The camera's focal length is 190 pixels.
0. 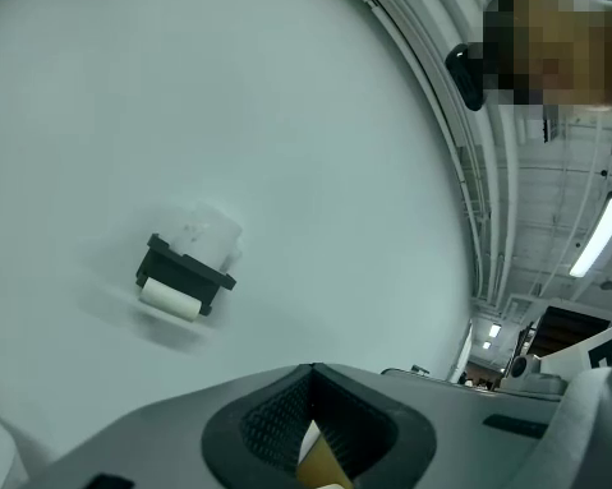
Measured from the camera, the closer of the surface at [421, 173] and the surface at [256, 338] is the surface at [256, 338].
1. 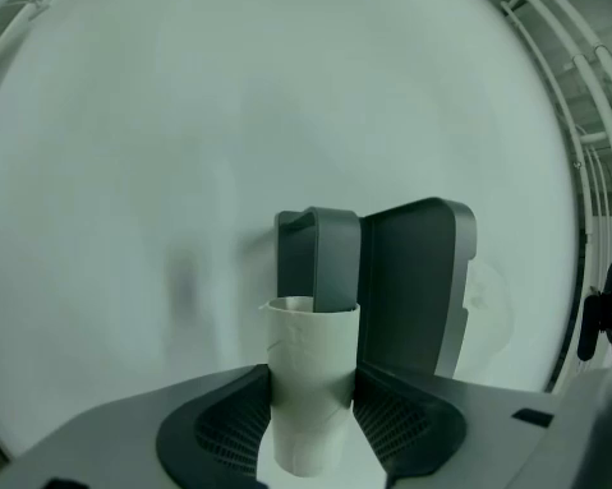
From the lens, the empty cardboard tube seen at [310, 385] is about 2.6 inches away.
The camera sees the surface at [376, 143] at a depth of 7.2 inches.
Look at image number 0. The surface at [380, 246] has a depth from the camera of 30.3 inches.
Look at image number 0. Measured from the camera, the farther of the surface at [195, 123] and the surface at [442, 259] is the surface at [442, 259].
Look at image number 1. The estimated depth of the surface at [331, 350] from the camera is 2.7 inches.
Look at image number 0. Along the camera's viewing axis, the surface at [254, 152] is 17.4 inches out.
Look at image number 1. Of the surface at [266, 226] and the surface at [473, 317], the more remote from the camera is the surface at [473, 317].
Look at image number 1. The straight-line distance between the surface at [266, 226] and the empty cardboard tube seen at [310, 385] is 4.5 inches.
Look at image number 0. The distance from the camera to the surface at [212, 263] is 13.1 inches.
